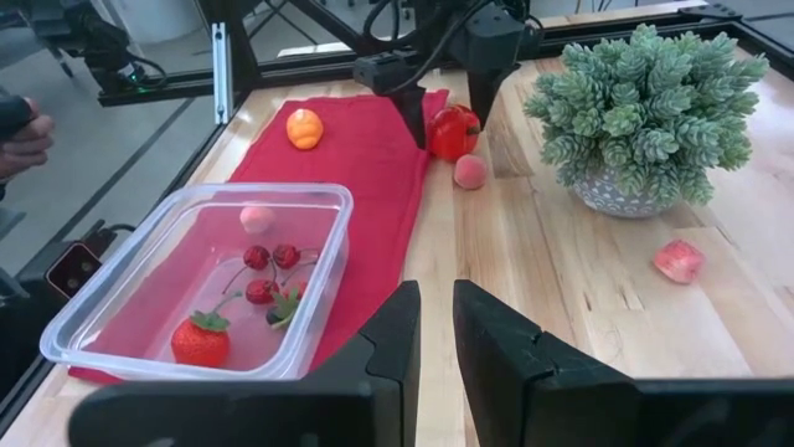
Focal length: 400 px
### Would pulling the tupperware to the left bring it closer to the centre of the photo?
no

### To stop the big red tomato seen at [455, 122] from being pushed sideways into the tupperware, which side of the big red tomato seen at [455, 122] should a stopper go on, right or left, as the camera sees it?
left

